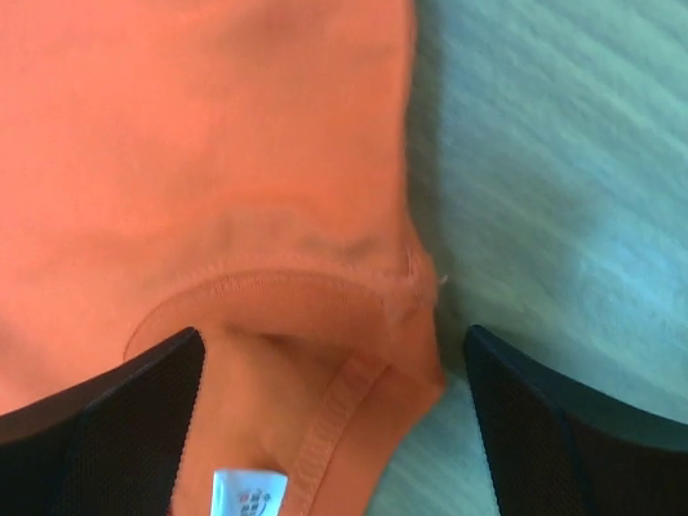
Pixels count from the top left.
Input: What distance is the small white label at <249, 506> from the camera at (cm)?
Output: Around 17.3 cm.
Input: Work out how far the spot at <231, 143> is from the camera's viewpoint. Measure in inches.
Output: I'd estimate 6.2 in.
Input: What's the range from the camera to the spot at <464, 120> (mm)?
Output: The depth is 142 mm.
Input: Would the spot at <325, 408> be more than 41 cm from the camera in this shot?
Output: no
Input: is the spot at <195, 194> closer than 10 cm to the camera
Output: no
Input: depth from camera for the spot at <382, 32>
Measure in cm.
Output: 14.1 cm.
